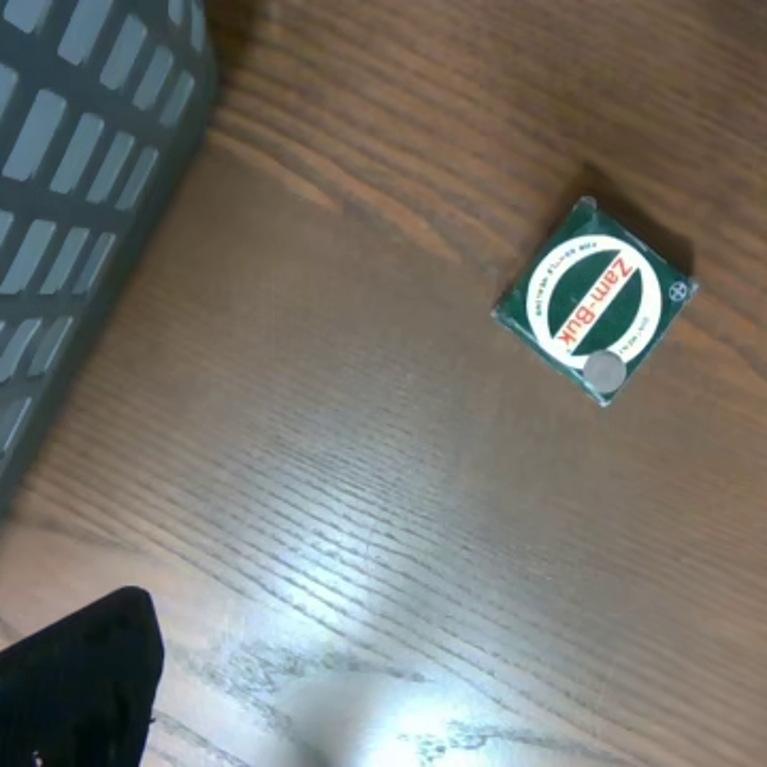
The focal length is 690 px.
How far vertically does the grey slatted basket at pixel (3, 116) sit from the gripper's forward line, in the gripper's own frame in centimetres? Reply in plain English.
=> 5.7 centimeters up.
Find the depth of the grey slatted basket at pixel (3, 116). I need it in centimetres. Reply in plain English.
=> Roughly 17.4 centimeters.
left or right of the gripper, the grey slatted basket at pixel (3, 116)? Reply in plain English.
=> It's left for the grey slatted basket at pixel (3, 116).
